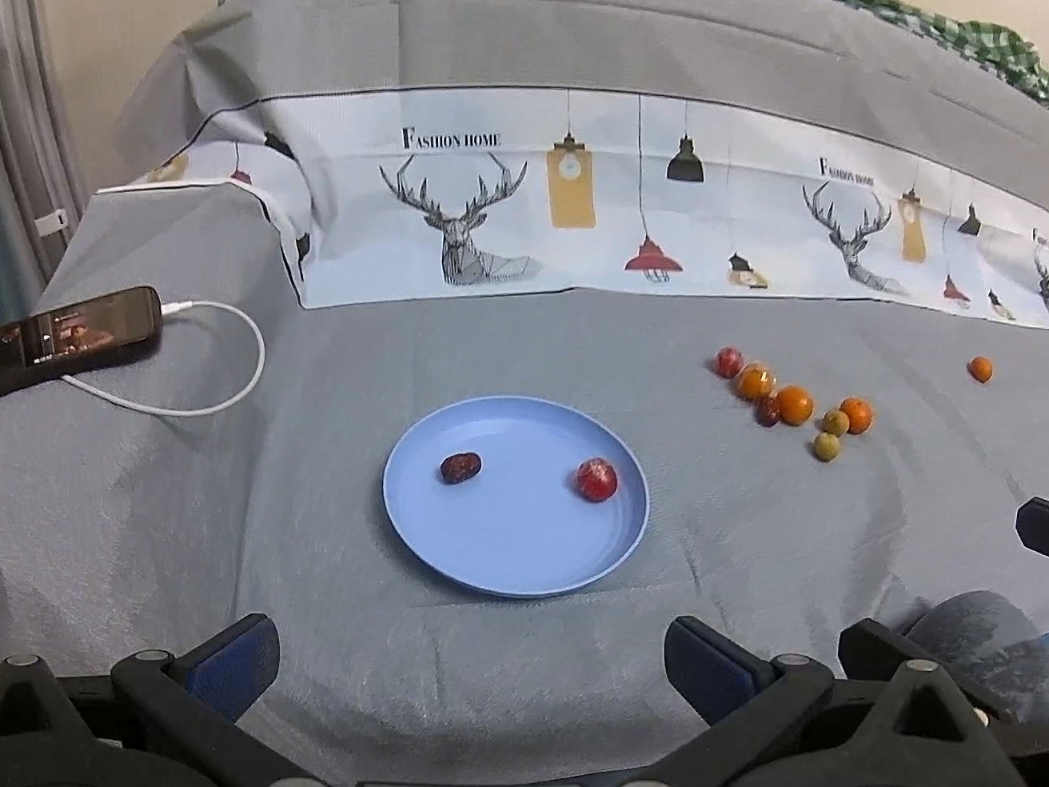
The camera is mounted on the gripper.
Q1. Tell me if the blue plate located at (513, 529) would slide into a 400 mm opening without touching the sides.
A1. yes

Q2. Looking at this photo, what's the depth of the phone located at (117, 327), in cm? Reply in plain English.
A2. Along the camera's viewing axis, the phone located at (117, 327) is 32.6 cm out.

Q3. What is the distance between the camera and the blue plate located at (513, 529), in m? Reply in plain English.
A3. The camera sees the blue plate located at (513, 529) at a depth of 0.436 m.

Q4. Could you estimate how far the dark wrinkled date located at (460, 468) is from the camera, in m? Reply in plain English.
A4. The distance from the camera to the dark wrinkled date located at (460, 468) is 0.457 m.

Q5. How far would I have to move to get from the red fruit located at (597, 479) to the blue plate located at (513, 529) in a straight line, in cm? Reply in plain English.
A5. From the red fruit located at (597, 479) to the blue plate located at (513, 529) it is 7.5 cm.

